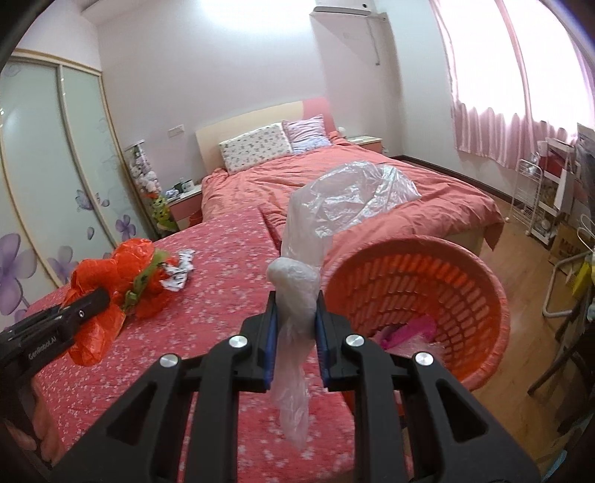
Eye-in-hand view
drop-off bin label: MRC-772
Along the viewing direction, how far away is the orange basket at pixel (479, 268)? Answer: 0.26 m from the camera.
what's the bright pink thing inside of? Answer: the orange basket
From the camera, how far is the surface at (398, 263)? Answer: Maybe 0.38 m.
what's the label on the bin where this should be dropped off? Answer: the drop-off bin is labelled MRC-772.
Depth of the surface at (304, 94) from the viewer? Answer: Roughly 2.19 m.
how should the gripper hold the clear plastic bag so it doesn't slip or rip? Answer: pinch the bunched-up part gently but firmly, and lift it slowly without tugging.
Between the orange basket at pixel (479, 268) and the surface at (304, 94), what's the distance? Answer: It's about 2.59 m.
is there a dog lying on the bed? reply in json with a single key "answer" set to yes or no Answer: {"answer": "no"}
